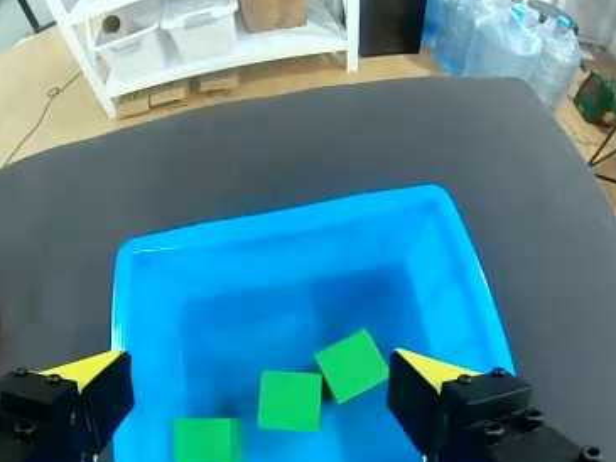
Between the surface at (289, 36) and the surface at (429, 80), the object deeper in the scene is the surface at (289, 36).
The surface at (367, 307) has a depth from the camera of twenty-one centimetres.
From the lens, the surface at (259, 454) is about seventeen centimetres away.
The surface at (90, 341) appears at a camera distance of twenty-one centimetres.
From the lens, the surface at (103, 46) is about one hundred seven centimetres away.
